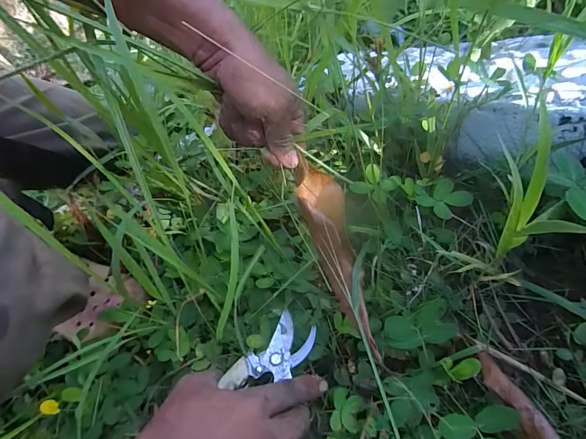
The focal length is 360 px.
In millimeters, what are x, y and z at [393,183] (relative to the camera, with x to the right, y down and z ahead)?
(101, -36, 359)

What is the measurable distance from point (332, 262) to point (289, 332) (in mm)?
97

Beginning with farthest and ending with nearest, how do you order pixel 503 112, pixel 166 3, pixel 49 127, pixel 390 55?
pixel 49 127, pixel 390 55, pixel 503 112, pixel 166 3

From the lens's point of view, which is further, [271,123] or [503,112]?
[503,112]

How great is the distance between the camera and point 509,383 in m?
0.23

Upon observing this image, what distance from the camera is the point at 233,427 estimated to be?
242 millimetres

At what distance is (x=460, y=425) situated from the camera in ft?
0.79

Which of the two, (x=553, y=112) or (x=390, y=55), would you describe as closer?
(x=553, y=112)

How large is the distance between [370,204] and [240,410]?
0.21 m

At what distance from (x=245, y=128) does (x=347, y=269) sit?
0.15 meters

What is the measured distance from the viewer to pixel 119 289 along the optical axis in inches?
19.20

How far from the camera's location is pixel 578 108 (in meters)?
0.28

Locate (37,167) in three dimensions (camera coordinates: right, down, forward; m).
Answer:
(-0.326, -0.066, 0.457)

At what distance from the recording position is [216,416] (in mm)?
246

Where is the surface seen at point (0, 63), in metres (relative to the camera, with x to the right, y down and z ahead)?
(-0.338, -0.180, 0.414)

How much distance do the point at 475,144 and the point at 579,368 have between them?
0.750ft

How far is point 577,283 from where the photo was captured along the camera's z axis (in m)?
0.28

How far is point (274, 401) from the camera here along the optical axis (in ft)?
0.88

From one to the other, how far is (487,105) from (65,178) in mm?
524

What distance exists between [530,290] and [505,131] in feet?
0.49

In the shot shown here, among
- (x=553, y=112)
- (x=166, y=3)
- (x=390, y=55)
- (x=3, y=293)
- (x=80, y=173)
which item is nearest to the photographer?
(x=3, y=293)

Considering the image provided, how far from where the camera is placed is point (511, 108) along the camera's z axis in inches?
12.81

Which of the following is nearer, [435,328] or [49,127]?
[435,328]
